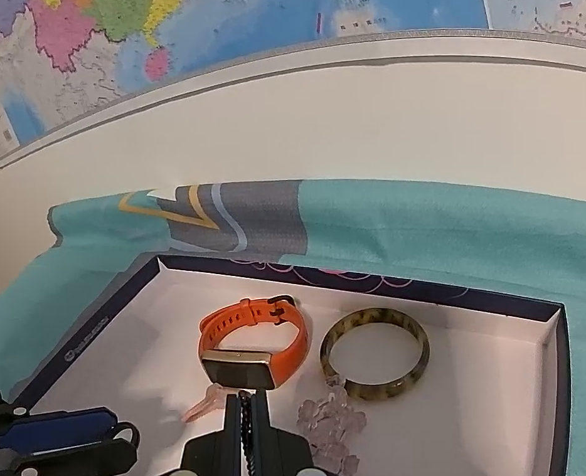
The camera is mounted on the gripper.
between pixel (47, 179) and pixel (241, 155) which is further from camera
pixel (47, 179)

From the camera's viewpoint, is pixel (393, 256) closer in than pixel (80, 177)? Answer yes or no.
yes

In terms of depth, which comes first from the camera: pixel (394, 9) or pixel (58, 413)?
pixel (58, 413)

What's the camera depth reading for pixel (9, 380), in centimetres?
26

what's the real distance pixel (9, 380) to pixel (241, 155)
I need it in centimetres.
30

